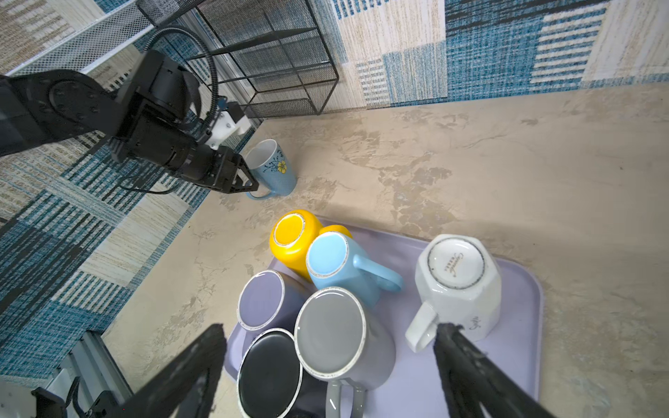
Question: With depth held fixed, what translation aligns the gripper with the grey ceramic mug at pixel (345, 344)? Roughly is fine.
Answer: You'd go 15 millimetres to the right and 111 millimetres down.

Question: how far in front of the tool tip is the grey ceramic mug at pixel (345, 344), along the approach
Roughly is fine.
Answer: Approximately 74 millimetres.

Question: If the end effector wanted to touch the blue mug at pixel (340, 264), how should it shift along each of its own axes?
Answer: The fingertips will meet the blue mug at pixel (340, 264) after a gripper-frame move of 13 millimetres to the right, 88 millimetres down and 148 millimetres forward.

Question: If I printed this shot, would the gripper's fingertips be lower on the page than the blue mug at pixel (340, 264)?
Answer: Yep.

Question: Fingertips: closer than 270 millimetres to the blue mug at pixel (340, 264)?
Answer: yep

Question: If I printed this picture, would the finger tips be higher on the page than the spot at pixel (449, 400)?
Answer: Yep.

